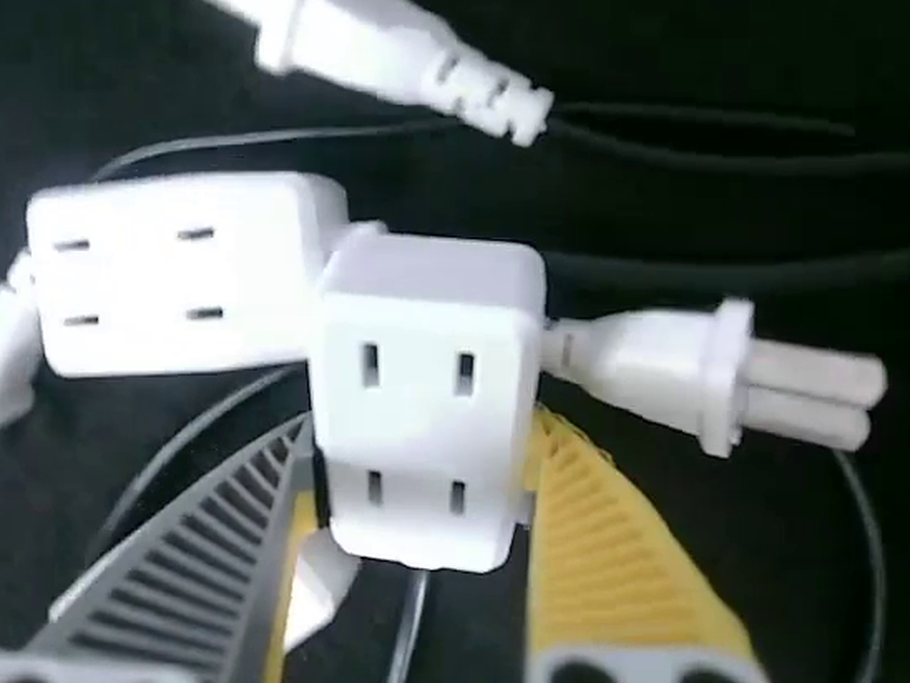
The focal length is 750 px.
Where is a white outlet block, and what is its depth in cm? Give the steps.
Pixel: (176, 273)
Edge pixels: (185, 175), (193, 371)
Apparent size = √((193 − 185)² + (371 − 175)²) = 196 px
Actual size ≈ 3.0 cm
Depth = focal length × actual size ÷ apparent size = 750 × 3.0 ÷ 196 = 11.5 cm
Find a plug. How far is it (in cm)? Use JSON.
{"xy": [331, 24], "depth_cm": 10.6}
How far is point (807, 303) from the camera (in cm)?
11.2
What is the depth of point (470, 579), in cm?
13.2
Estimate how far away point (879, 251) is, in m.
0.11
